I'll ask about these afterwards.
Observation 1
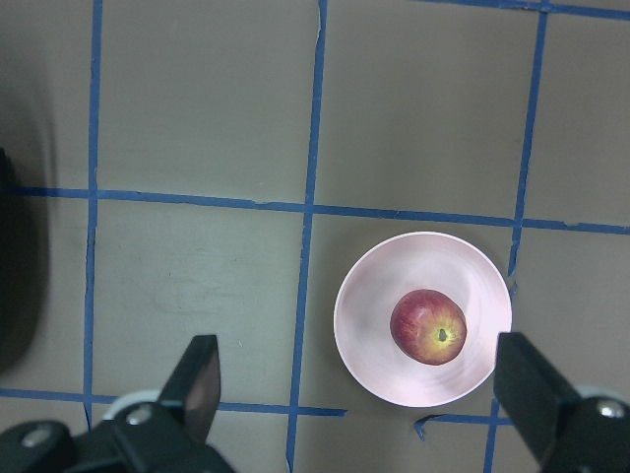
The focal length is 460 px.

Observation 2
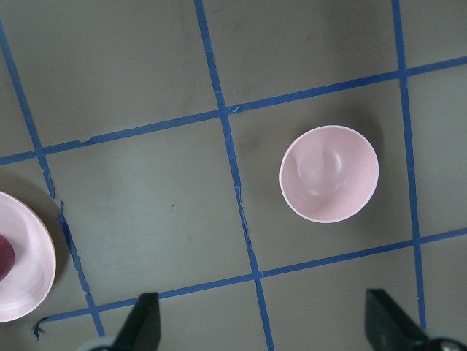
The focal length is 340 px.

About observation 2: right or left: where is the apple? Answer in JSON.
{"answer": "left"}
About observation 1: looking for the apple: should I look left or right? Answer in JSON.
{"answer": "right"}
